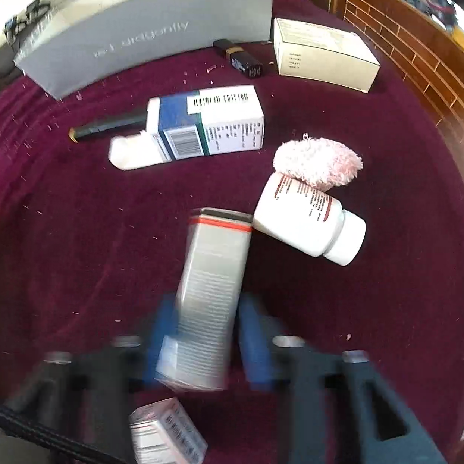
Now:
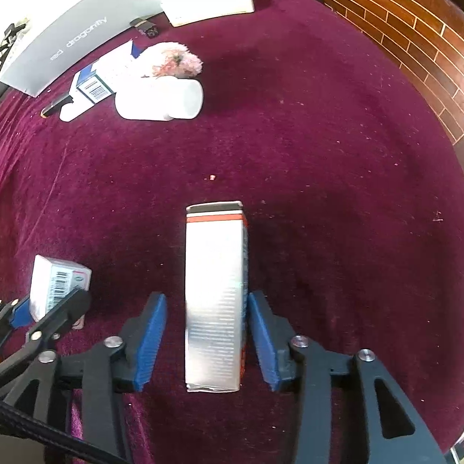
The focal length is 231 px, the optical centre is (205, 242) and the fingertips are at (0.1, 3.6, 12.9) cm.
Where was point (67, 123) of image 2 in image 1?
[121, 171]
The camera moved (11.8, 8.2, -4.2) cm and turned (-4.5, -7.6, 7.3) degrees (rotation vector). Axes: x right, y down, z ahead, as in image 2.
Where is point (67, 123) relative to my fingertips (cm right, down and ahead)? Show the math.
In image 1: (121, 171)
Lens distortion: too large to triangulate
Depth ≈ 21.6 cm
Right of the camera ≈ -16.8 cm
Down from the camera ≈ -14.5 cm
From the fingertips = (right, down, depth) - fingertips = (-16.8, -14.5, 21.6) - (0.1, 3.6, 12.9) = (-16.9, -18.1, 8.7) cm
Between the fingers? no
